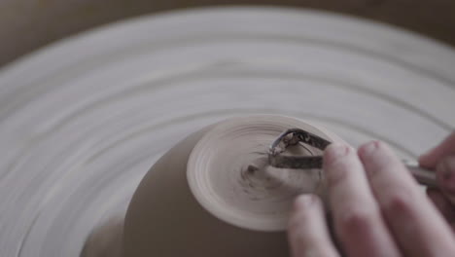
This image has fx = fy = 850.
Q: Quick one: the metal pottery tool @ (317, 160) or point (90, 188), which is farther out from the camera?
A: Probably point (90, 188).
Q: quick q: point (198, 165) under 200 millimeters from the cam? Reply YES or NO.
A: NO
Q: What depth would a depth sensor at the camera report for point (398, 181)? In mm, please. No need to be exact.
A: Looks like 402 millimeters.
Q: Say the depth of point (193, 146). In mm, please. No need to be exact.
A: About 454 millimeters.
Q: The metal pottery tool @ (317, 160) is how far from point (398, 181)? In mm, please. No need to be exact.
A: Roughly 47 millimeters.
